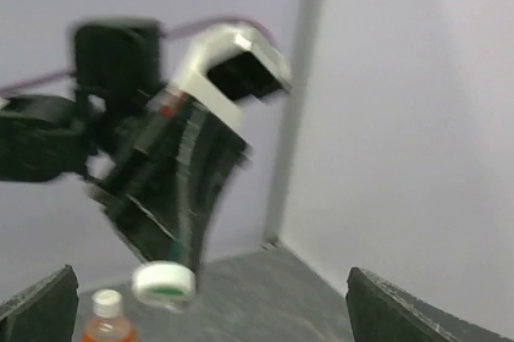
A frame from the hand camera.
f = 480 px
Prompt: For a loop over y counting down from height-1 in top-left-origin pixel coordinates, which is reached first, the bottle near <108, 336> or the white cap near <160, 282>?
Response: the bottle

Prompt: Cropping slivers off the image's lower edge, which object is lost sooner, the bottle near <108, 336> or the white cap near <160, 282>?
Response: the bottle

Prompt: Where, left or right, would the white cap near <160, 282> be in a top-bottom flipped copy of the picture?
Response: left

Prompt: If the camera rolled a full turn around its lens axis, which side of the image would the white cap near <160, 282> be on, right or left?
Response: left

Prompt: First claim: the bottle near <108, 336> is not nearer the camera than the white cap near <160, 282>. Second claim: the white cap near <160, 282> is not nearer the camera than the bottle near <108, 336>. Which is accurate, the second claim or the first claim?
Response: the first claim

